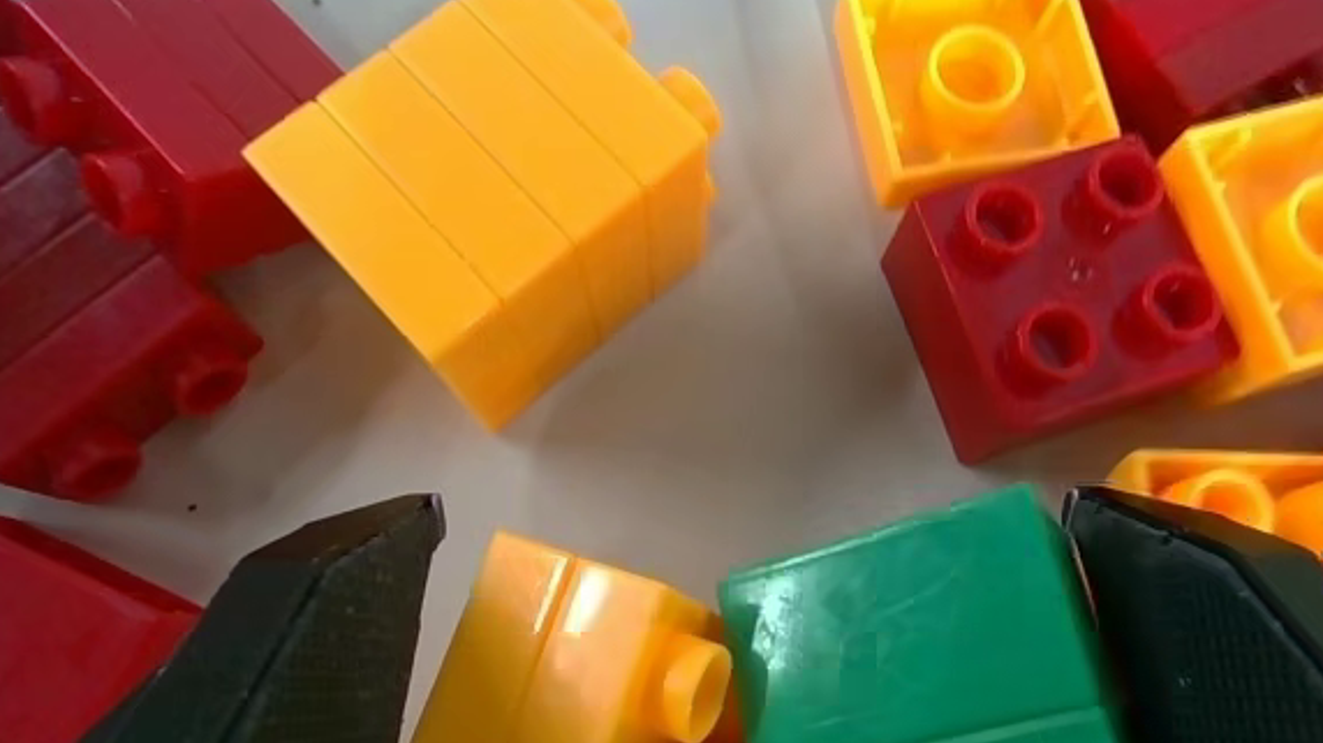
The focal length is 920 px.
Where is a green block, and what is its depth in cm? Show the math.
Pixel: (937, 626)
Edges: (885, 528), (931, 739)
Apparent size = sqrt((931 - 885)**2 + (739 - 528)**2) = 216 px
Physical size ~ 1.9 cm
Depth = focal length * physical size / apparent size = 920 * 1.9 / 216 = 8.1 cm
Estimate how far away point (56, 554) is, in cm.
10.1
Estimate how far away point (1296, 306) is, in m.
0.103
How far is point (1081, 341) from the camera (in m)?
0.099
